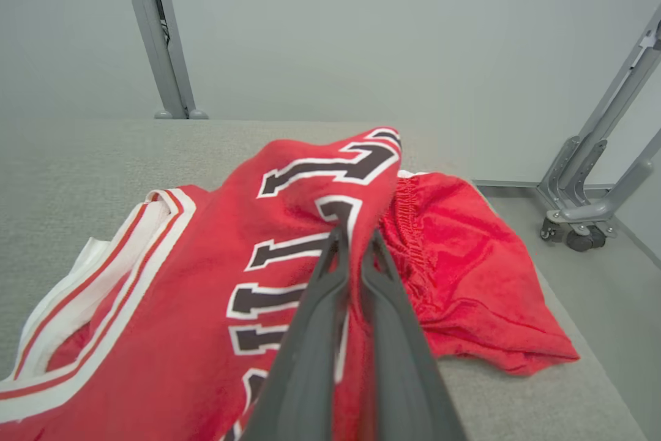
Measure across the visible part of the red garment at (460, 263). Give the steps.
True span ≈ 15.4 cm
Opposite edges: (417, 175), (515, 374)
Span in the image = √((515 - 417)² + (374 - 175)²) = 222 px
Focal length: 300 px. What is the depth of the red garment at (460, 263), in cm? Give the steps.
Distance from the camera = focal length · true span / span in the image = 300 · 15.4 / 222 = 20.8 cm
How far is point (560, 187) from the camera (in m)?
0.833
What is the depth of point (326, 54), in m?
0.596
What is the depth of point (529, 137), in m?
0.752
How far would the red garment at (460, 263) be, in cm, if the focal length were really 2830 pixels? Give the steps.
Distance from the camera = focal length · true span / span in the image = 2830 · 15.4 / 222 = 196.3 cm
